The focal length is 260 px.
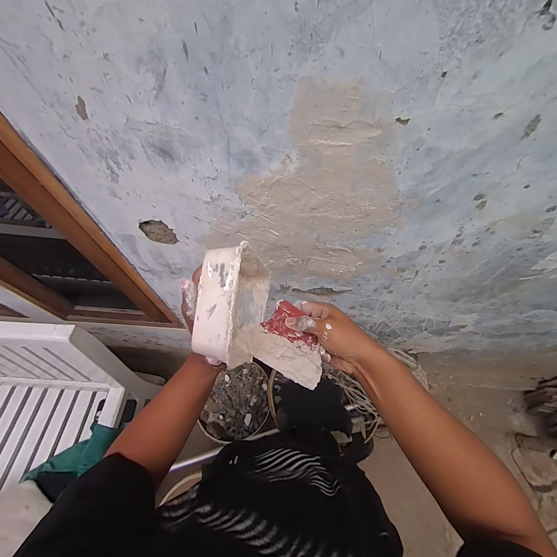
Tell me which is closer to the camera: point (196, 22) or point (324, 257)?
point (196, 22)

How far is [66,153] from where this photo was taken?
0.388 meters

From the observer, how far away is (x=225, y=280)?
0.739 ft

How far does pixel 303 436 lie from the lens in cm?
62.9

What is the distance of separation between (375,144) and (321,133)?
7.2 cm

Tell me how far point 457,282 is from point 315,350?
45.8 cm

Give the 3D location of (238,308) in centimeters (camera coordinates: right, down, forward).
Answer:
(-5.7, 4.2, 37.4)

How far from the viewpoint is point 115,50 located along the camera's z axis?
0.911ft

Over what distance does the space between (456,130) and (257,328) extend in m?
0.354

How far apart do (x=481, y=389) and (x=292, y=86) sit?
1.687 meters

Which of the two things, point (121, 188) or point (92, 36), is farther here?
point (121, 188)

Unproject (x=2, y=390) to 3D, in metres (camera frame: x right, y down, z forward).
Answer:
(-1.134, 0.461, 1.083)

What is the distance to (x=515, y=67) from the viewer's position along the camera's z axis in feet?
0.871

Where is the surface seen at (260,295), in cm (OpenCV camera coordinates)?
(-2.6, 2.4, 38.4)

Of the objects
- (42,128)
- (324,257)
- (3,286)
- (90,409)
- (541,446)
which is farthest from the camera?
(541,446)

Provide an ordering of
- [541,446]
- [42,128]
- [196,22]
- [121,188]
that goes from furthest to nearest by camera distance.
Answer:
[541,446] > [121,188] > [42,128] > [196,22]

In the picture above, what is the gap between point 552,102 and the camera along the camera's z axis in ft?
0.949

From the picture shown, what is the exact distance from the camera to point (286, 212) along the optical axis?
0.457 m

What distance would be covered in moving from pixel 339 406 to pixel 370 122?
1.984 feet

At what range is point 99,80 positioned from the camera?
30.3 centimetres

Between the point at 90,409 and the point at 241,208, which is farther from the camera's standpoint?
the point at 90,409

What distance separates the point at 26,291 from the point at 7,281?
0.055m

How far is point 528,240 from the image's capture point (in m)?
0.475
